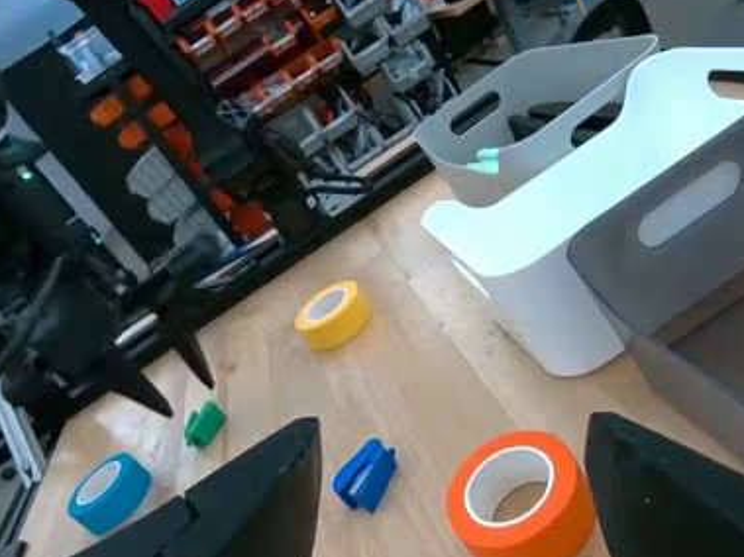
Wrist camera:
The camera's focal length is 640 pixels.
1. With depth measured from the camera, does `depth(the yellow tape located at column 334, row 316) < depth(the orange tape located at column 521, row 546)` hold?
no
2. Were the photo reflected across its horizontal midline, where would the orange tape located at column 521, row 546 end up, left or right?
right
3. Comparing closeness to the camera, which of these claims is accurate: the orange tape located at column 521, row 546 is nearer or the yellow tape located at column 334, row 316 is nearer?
the orange tape is nearer
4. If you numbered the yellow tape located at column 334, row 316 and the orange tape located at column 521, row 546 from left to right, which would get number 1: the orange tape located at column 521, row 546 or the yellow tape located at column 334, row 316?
the yellow tape
